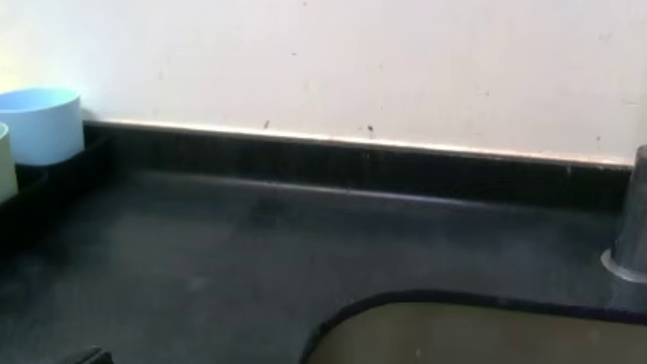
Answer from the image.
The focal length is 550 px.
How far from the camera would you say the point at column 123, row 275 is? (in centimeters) Looks like 40.7 centimeters.
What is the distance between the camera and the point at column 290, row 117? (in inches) Somewhere near 20.3 inches.
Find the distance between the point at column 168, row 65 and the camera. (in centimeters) Approximately 52.6 centimeters.
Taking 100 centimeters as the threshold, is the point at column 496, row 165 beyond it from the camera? No.
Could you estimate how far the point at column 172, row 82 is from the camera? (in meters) It's 0.532 meters away.
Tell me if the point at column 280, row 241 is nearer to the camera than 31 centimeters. No.
